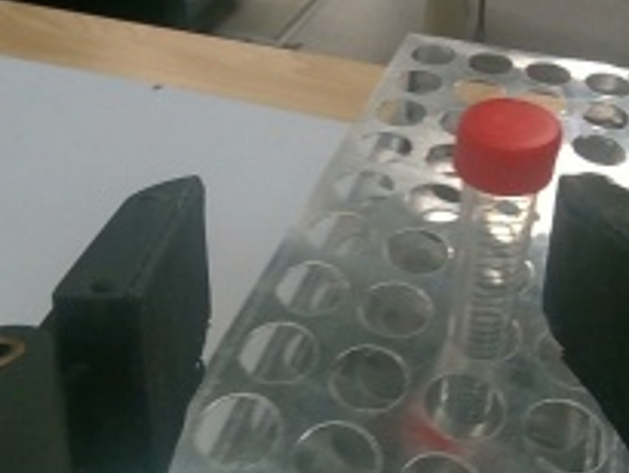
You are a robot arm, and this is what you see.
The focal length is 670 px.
**Question:** Compare the metal rack seen at column 357, row 465 with the spot at pixel column 124, row 449: which one is closer to the camera?
**Answer:** the spot at pixel column 124, row 449

**Question:** Do you think the spot at pixel column 489, row 403 or the spot at pixel column 158, row 363 is closer to the camera?
**Answer:** the spot at pixel column 158, row 363

**Question:** Out of the spot at pixel column 108, row 434 and the spot at pixel column 517, row 19, which is closer in?
**Answer:** the spot at pixel column 108, row 434

**Question:** I need to know: is the spot at pixel column 596, row 1 over 100 centimeters from the camera?
**Answer:** yes

